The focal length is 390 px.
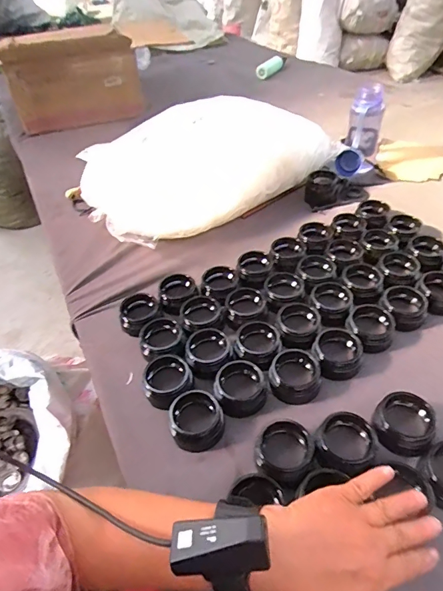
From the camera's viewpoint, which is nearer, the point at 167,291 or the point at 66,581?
the point at 66,581

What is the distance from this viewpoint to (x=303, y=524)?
1.024 ft

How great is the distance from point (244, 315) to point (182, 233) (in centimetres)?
25.0

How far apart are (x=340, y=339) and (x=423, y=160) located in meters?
0.633

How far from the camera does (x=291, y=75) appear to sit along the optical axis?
164.4 centimetres

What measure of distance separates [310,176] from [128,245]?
412 millimetres

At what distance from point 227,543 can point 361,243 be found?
55.8cm

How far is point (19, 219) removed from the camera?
255.4 centimetres

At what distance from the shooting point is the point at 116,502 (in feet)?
1.120

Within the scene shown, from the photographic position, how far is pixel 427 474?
0.420 metres

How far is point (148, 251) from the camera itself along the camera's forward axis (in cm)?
75.4

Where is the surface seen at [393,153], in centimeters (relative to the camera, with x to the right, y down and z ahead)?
(41.9, -34.6, 96.0)

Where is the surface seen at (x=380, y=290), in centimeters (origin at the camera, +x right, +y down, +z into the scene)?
(24.8, -0.8, 61.4)

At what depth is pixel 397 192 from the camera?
2.777 feet

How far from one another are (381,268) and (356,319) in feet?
0.411

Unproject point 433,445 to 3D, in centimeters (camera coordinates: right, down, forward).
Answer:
(22.9, 16.2, 42.6)

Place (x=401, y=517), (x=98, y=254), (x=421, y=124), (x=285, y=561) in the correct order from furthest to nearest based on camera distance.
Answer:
(x=421, y=124)
(x=98, y=254)
(x=401, y=517)
(x=285, y=561)

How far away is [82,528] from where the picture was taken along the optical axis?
0.318 metres

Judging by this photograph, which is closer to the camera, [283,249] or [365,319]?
[365,319]

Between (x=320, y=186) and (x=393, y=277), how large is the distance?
284mm

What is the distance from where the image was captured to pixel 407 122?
1.111 meters

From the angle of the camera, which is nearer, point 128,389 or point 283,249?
point 128,389

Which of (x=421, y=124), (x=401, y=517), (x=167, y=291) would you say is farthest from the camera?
(x=421, y=124)
